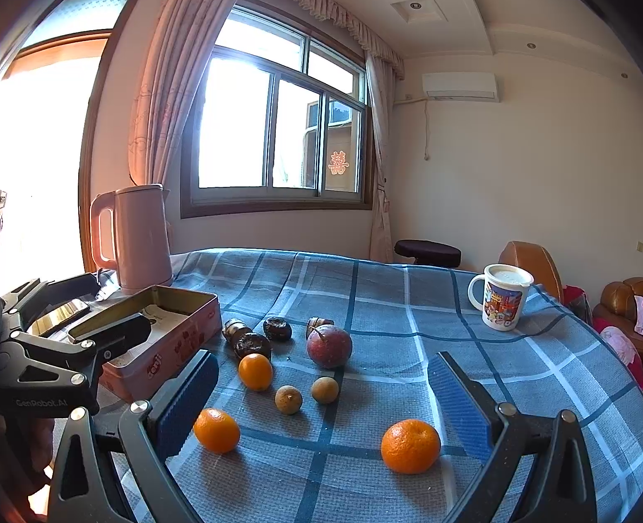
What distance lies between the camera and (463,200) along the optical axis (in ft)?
6.986

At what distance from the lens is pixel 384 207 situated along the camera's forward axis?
2447 mm

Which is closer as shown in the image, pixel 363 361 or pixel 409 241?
pixel 363 361

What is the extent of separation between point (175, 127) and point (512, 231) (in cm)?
260.3

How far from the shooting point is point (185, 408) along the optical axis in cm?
7.2

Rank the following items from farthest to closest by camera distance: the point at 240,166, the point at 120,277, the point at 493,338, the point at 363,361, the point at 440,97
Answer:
1. the point at 440,97
2. the point at 240,166
3. the point at 120,277
4. the point at 493,338
5. the point at 363,361

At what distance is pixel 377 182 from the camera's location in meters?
2.409

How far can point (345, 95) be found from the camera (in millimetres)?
1948

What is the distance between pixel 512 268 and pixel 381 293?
266mm

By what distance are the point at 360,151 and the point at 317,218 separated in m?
0.904

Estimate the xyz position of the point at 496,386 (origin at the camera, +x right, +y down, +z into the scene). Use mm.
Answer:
(211, 145, 224)

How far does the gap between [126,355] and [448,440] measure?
37.7cm

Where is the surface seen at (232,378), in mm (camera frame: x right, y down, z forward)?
(-96, 125, 241)

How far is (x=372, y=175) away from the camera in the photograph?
240.4 centimetres

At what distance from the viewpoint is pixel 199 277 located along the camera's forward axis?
0.513m

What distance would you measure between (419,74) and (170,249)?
2.867m

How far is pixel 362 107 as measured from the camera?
2.154 meters

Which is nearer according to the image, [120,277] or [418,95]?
[120,277]

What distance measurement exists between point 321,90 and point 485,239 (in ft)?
6.418

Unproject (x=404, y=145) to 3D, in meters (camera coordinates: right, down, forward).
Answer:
(0.876, -1.252, 2.417)

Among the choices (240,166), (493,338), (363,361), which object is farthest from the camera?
(240,166)

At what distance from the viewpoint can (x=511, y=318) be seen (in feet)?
1.114

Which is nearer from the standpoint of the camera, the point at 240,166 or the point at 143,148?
the point at 143,148
